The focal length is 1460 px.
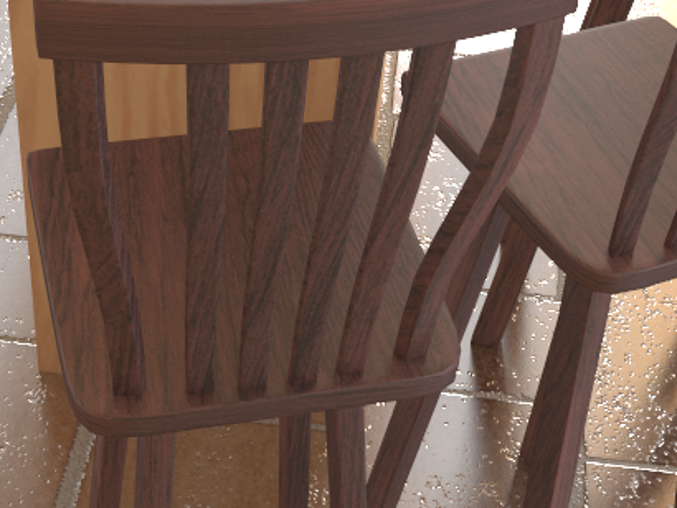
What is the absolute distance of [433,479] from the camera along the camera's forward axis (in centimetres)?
243

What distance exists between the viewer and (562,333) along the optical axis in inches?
68.7

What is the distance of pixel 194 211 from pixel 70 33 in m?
0.20

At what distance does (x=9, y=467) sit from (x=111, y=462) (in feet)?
1.93

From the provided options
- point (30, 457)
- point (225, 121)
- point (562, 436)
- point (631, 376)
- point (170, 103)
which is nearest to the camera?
point (225, 121)

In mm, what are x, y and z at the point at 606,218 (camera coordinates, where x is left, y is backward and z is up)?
(-291, -1601, 39)

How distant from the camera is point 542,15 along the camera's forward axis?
1.10 metres

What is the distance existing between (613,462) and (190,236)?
1478mm

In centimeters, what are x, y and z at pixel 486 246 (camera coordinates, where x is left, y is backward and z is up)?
(-19, -188, 1)

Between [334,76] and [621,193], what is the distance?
59cm

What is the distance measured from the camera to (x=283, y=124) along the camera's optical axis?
109 cm

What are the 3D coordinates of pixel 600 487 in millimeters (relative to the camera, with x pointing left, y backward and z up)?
(-431, -2441, -385)

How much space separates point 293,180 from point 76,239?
0.44 metres

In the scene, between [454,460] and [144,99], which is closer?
[144,99]

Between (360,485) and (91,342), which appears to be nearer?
(91,342)

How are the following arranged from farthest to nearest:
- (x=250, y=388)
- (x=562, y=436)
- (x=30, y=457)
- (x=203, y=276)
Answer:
(x=30, y=457)
(x=562, y=436)
(x=250, y=388)
(x=203, y=276)

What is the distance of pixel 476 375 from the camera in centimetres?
262

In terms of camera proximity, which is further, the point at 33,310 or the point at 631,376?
the point at 631,376

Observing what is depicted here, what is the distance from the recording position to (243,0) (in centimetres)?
100

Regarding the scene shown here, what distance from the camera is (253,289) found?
1.25 meters

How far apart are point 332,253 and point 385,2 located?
0.27m

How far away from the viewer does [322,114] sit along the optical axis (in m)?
2.14

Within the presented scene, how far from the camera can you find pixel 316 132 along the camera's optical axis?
1.68 meters
